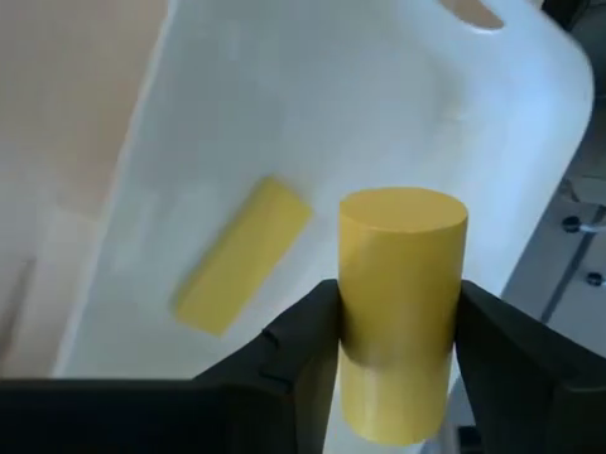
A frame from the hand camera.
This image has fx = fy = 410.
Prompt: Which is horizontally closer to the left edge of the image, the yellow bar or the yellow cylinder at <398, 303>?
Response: The yellow bar

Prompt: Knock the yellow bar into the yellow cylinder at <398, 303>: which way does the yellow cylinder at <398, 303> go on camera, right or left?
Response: Right

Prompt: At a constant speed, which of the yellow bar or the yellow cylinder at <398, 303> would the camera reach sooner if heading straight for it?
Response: The yellow cylinder

